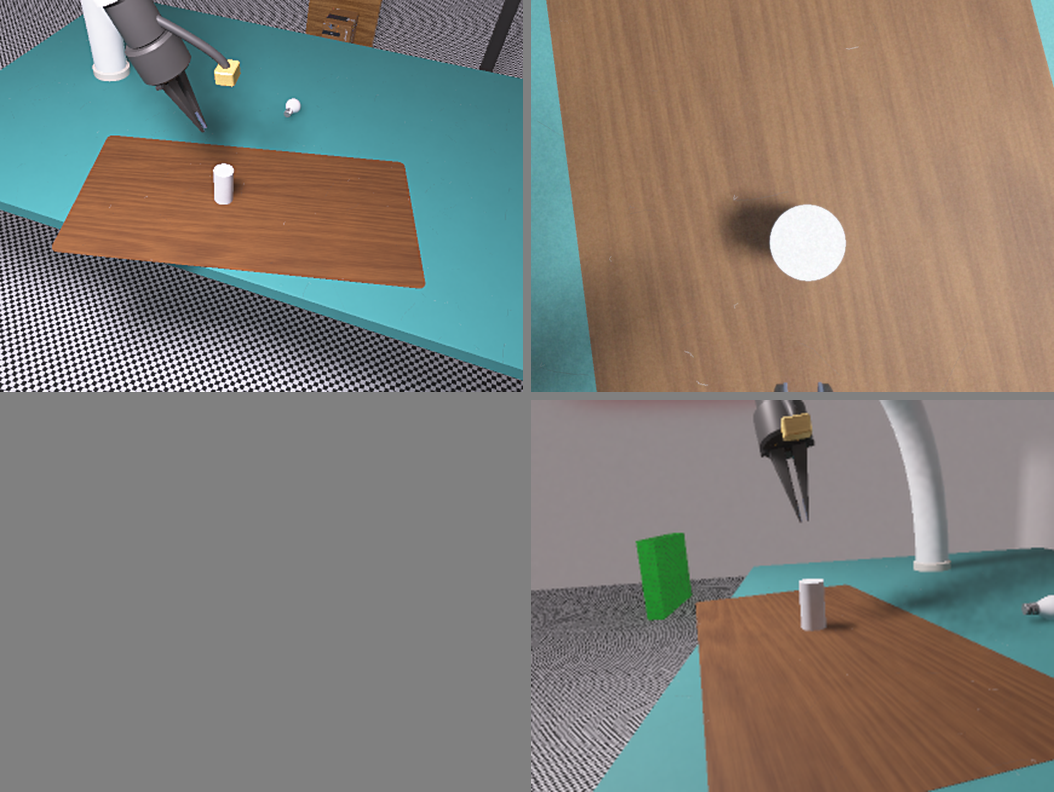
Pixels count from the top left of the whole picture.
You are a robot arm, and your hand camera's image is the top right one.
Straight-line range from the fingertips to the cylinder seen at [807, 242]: 9.1 centimeters.
